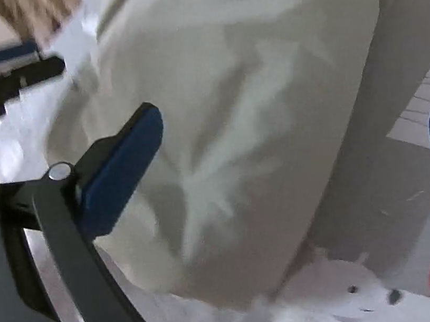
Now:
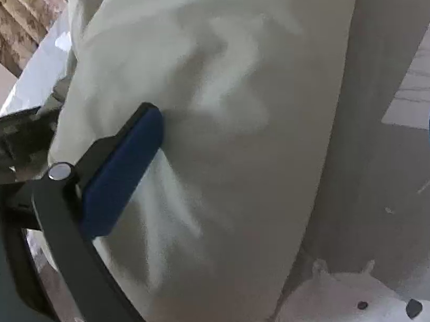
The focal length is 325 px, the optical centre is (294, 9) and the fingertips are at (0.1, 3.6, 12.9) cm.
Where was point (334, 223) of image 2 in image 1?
[336, 218]
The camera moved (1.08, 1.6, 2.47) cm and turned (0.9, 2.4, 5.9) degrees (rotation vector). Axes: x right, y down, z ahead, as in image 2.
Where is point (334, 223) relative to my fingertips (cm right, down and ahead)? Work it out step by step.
In image 1: (336, 218)
Lens distortion: too large to triangulate
Depth ≈ 13.1 cm
Right of the camera ≈ 1.9 cm
Down from the camera ≈ 10.4 cm
Offset = (right, down, depth) − fingertips = (1.9, 10.4, 13.1) − (0.1, 3.6, 12.9) = (1.8, 6.8, 0.2) cm
Is that point where the fingertips would close? no
